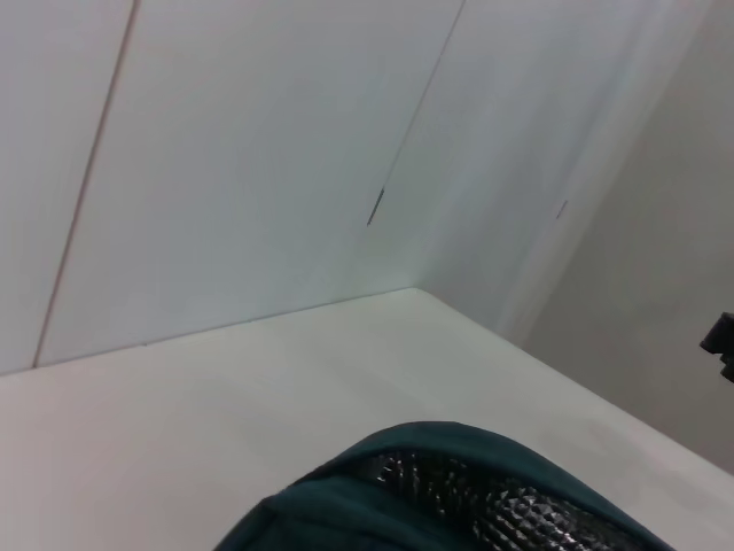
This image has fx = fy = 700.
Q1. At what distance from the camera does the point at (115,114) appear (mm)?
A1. Around 431mm

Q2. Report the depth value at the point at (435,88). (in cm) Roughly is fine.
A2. Around 74cm

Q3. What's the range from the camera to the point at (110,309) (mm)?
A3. Around 520mm

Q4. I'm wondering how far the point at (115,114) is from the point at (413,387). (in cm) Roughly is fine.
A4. Around 43cm

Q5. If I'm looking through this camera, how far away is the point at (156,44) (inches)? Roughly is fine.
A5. Around 17in

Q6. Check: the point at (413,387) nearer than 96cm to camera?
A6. Yes

